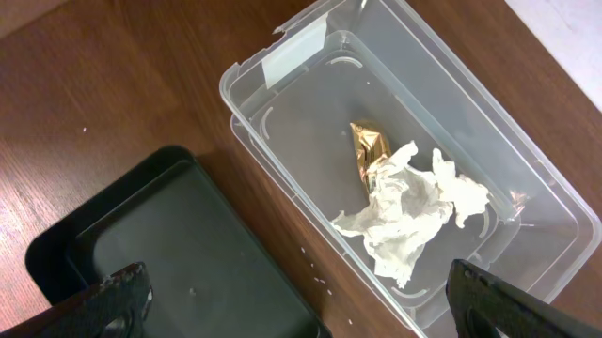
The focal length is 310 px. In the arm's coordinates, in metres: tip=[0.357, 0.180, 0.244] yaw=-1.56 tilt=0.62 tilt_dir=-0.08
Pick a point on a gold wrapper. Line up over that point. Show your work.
Gold wrapper: pixel (372, 150)
Going straight down, the gripper lands at: (285, 234)
Gap right in the picture ≈ 0.093 m
Gap up in the picture ≈ 0.092 m
Picture right, in the arm's axes = (cos(yaw), sin(yaw)) = (cos(-1.56), sin(-1.56)) = (0.011, -1.000)
Picture up, in the arm's axes = (-sin(yaw), cos(yaw)) = (1.000, 0.011)
Move = gap right · picture right + gap up · picture up = 0.093 · (0.011, -1.000) + 0.092 · (1.000, 0.011) = (0.093, -0.092) m
New position = tip + move = (0.357, 0.180) + (0.093, -0.092) = (0.450, 0.088) m
Length of the move = √(0.093² + (-0.092)²) = 0.131 m
Already lined up (within 0.02 m)? 0.131 ≥ 0.02, so no
